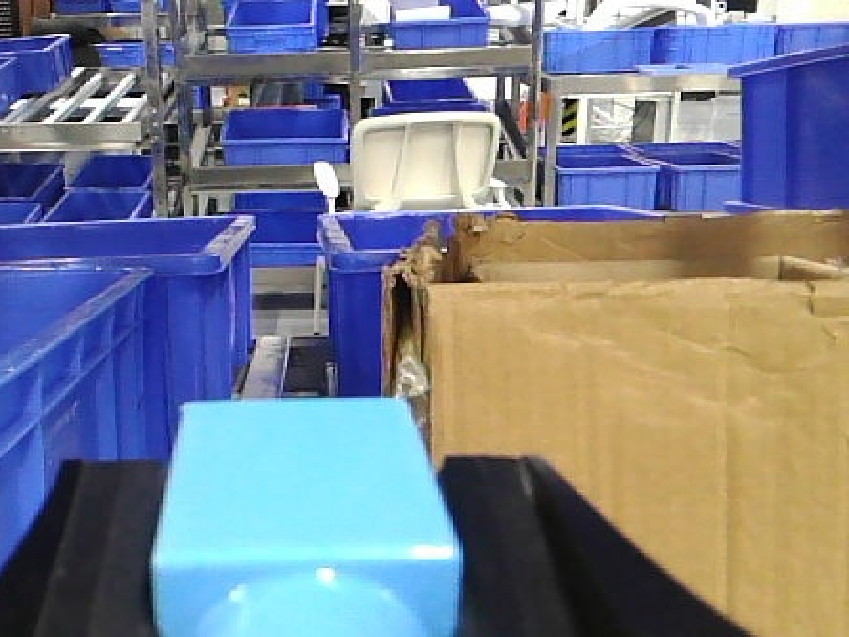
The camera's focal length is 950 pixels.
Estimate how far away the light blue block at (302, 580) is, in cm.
8.7
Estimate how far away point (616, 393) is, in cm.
35.4
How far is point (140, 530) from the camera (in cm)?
9.5
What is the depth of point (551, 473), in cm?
10.7
